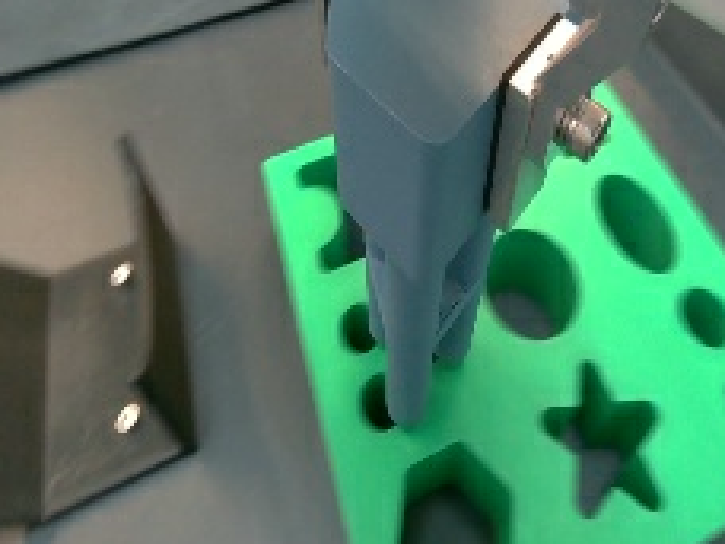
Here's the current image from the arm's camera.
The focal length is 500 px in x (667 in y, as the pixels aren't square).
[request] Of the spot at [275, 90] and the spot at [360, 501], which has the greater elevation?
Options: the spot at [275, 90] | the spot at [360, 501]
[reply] the spot at [360, 501]
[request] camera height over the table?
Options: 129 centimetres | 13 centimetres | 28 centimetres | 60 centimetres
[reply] 28 centimetres
